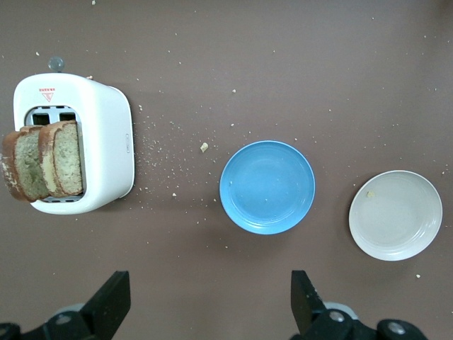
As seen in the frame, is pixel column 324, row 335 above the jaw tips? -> No
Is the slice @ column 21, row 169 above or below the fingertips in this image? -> Above
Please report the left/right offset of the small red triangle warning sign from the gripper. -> Left: 26.4cm
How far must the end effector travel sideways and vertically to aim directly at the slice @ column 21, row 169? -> Left: 26.9cm; up: 4.9cm
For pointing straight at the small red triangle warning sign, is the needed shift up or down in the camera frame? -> Up
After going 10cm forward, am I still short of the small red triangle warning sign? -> Yes
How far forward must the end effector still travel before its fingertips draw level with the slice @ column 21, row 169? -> About 20.7cm
